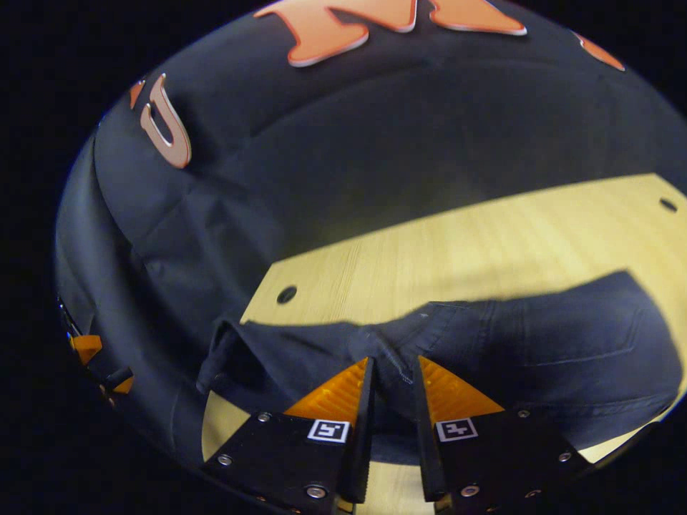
The wooden table at pixel column 502, row 243 has a depth from the camera of 27.2 cm.
The surface at column 497, row 204 and the surface at column 552, row 222 differ in depth, and the closer of them is the surface at column 552, row 222.
The distance between the lens and the surface at column 235, row 138 is 35.6 cm.
Going straight from the surface at column 207, row 306 to the wooden table at pixel column 502, row 243 covers 82.7 cm.
The 3D distance between the surface at column 285, row 167 and the surface at column 552, row 222 comes to 47.6 cm.
The depth of the surface at column 509, row 229 is 28.2 cm.
From where the picture was taken, the surface at column 207, row 306 is about 66.8 cm away.
Taking depth into account, the surface at column 509, row 229 and the surface at column 235, row 138 are 52.4 cm apart.
